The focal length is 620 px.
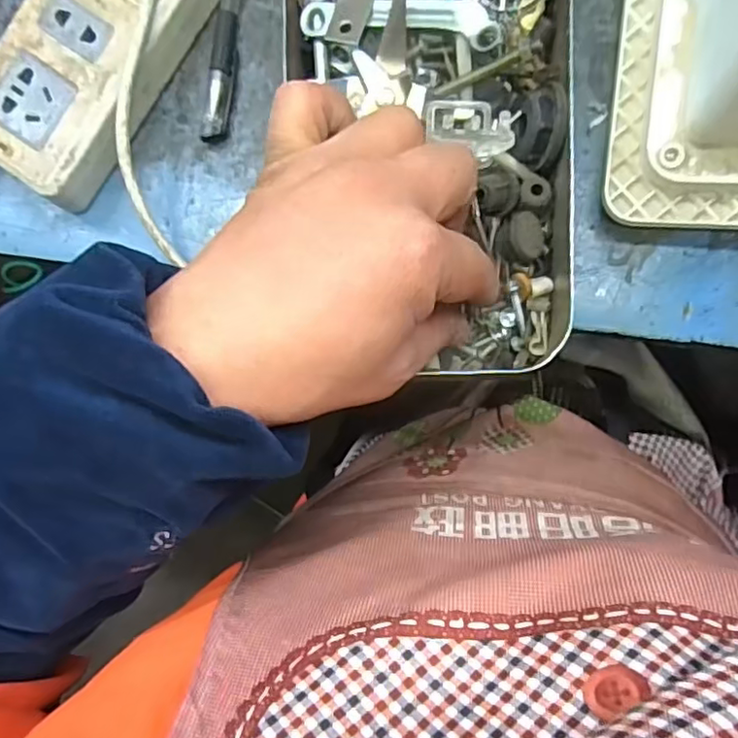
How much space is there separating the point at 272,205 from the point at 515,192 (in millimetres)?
116

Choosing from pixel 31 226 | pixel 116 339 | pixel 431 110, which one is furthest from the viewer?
pixel 31 226

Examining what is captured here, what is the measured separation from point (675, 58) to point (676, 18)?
0.057 ft

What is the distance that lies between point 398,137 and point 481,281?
2.41 inches

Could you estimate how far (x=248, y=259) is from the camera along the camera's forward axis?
215mm

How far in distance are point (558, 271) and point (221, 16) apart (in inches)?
8.58

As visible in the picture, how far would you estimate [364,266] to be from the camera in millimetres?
210

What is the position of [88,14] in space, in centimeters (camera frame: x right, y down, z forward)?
(-13.7, -16.9, 32.5)

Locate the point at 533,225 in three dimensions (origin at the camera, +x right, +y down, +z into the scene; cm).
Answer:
(7.3, -6.1, 28.8)

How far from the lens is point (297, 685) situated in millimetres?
181

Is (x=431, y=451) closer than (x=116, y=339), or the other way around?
(x=116, y=339)

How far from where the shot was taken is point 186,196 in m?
0.347

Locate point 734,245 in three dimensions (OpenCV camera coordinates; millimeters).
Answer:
(177, -57, 313)

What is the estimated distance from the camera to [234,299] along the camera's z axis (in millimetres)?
210

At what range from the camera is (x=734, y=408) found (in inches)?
42.11

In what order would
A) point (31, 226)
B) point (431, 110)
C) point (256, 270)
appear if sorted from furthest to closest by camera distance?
point (31, 226)
point (431, 110)
point (256, 270)

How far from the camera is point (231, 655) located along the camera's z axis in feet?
0.655

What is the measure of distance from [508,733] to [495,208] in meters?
0.211

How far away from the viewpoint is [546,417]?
35.0 centimetres

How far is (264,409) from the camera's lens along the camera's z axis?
0.215 m

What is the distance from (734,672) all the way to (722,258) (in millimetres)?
229

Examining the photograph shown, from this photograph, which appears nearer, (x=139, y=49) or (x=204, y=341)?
(x=204, y=341)
